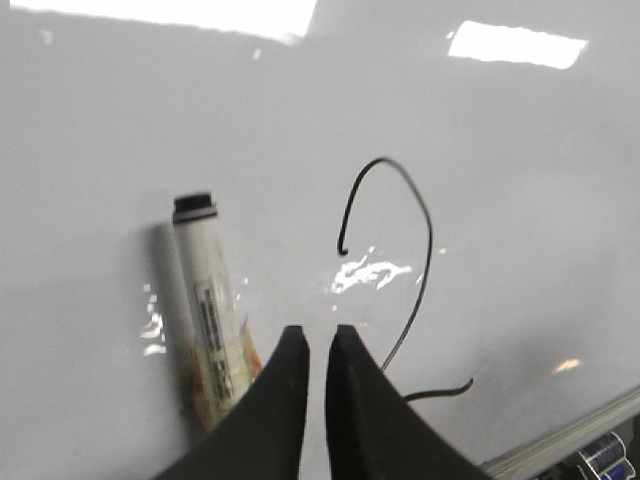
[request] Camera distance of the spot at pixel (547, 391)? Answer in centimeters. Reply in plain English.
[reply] From the viewpoint of this photo, the spot at pixel (547, 391) is 31.8 centimeters away.
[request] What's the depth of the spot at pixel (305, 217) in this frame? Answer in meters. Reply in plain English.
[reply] The spot at pixel (305, 217) is at a depth of 0.213 meters.
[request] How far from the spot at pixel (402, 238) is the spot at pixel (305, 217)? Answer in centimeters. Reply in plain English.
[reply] The spot at pixel (402, 238) lies at a distance from the spot at pixel (305, 217) of about 5.7 centimeters.
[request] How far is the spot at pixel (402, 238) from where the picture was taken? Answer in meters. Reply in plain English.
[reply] The distance from the camera to the spot at pixel (402, 238) is 0.245 meters.
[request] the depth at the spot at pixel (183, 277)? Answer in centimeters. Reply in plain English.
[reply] The depth of the spot at pixel (183, 277) is 17.0 centimeters.
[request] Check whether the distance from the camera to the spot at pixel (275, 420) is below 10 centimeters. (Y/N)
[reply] Y
